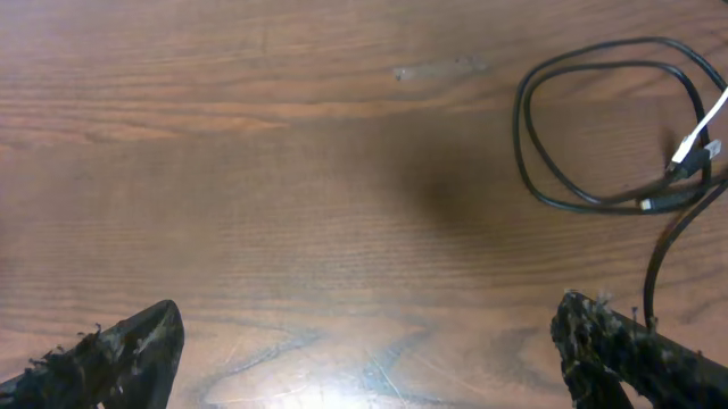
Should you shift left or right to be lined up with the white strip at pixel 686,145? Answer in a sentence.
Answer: In this image, the white strip at pixel 686,145 sits on the gripper's right.
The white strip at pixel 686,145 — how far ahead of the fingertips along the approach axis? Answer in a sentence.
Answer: The forward distance from the fingertips along the gripper's pointing direction to the white strip at pixel 686,145 is 0.202 meters.
